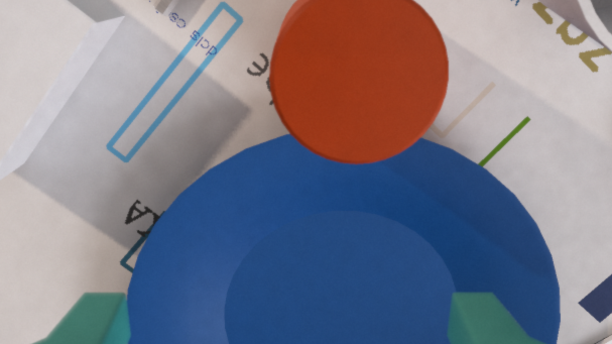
Input: Up or down in the image to point at the box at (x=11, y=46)?
Output: up
Input: the move, not forward, that aims the claw at the cylinder (inches)? Round it. Leave out the unit. Positive means right and up.
Output: [1, 1]
Input: How far am I from the plate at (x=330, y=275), measured at the fingertips (inches)? Round it. Leave out the unit.
Output: 7
Input: Do we move right or left to line up with the box?
Output: left
Input: Determine the left-right offset of the point at (x=109, y=273) from the fingertips. In inches, please. Round it. Leave out the unit. Count right as positive.
Output: -3
